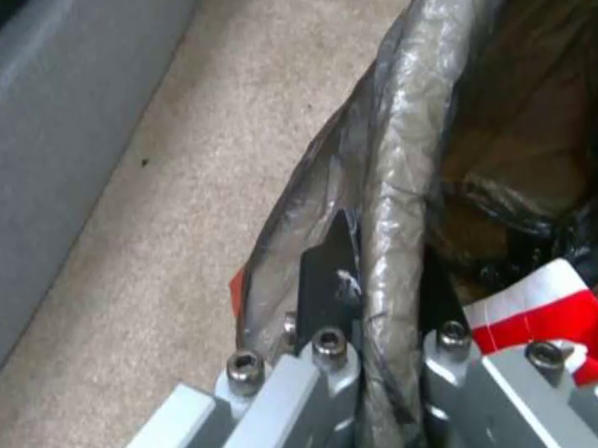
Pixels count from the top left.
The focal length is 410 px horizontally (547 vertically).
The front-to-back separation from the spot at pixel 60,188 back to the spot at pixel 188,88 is 167 mm.
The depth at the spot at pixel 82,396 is 432 mm.
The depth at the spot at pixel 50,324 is 469 mm.
